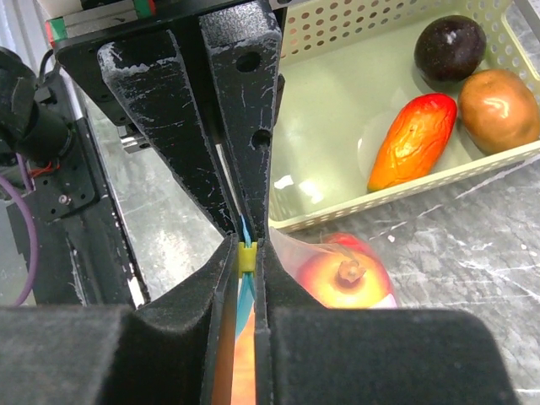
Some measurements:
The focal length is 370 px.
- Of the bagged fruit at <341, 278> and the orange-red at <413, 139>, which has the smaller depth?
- The bagged fruit.
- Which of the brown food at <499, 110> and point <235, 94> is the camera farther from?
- The brown food at <499, 110>.
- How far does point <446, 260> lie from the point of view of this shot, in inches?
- About 14.1in.
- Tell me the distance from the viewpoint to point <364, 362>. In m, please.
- About 0.030m.
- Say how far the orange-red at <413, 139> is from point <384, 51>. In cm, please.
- About 13.8cm.
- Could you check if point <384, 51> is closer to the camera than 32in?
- Yes.
